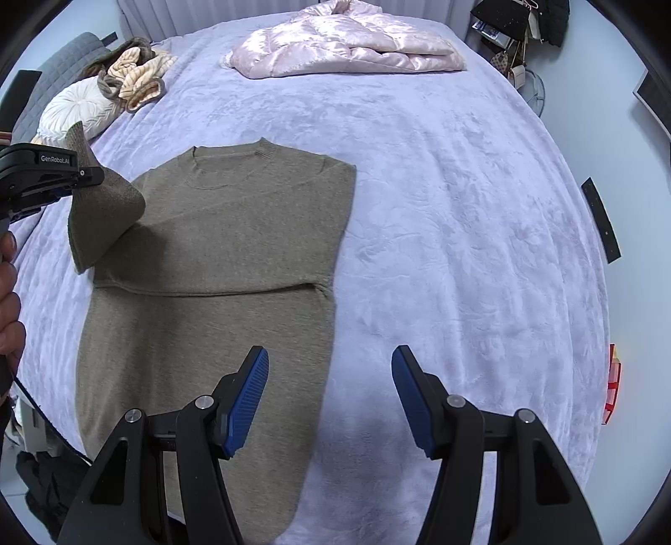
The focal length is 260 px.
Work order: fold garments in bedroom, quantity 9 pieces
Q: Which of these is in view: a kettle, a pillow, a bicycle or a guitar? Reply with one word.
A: Pillow
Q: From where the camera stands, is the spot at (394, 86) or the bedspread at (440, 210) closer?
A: bedspread at (440, 210)
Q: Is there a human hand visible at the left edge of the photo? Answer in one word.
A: Yes
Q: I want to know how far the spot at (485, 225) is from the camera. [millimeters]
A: 298
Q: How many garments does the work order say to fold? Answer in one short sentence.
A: The work order says to fold 9 pieces.
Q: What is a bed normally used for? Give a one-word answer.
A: Sleeping
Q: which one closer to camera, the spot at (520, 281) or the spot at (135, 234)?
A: spot at (520, 281)
